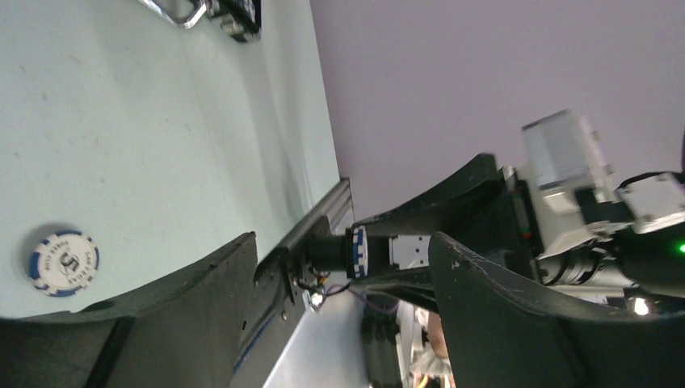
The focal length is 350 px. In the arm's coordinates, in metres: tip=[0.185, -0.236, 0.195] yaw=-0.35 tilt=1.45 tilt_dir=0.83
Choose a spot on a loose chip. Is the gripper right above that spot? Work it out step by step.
Loose chip: at (63, 262)
Going straight down, the gripper lands at: (37, 255)
Offset right in the picture ~ 0.016 m
Offset up in the picture ~ -0.002 m
Picture right, in the arm's axes = (cos(yaw), sin(yaw)) = (cos(-0.35), sin(-0.35)) = (0.939, -0.343)
Picture up, in the arm's axes = (-sin(yaw), cos(yaw)) = (0.343, 0.939)
Move = offset right * picture right + offset up * picture up = 0.016 * (0.939, -0.343) + (-0.002) * (0.343, 0.939) = (0.014, -0.007) m
New position = tip + move = (0.185, -0.236) + (0.014, -0.007) = (0.199, -0.243) m
Distance to move = sqrt(0.014**2 + (-0.007)**2) = 0.016 m
Lined up (within 0.02 m)? 0.016 < 0.02, so yes
